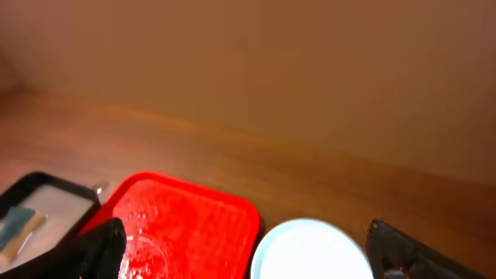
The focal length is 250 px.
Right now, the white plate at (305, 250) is 38 cm from the gripper tips.
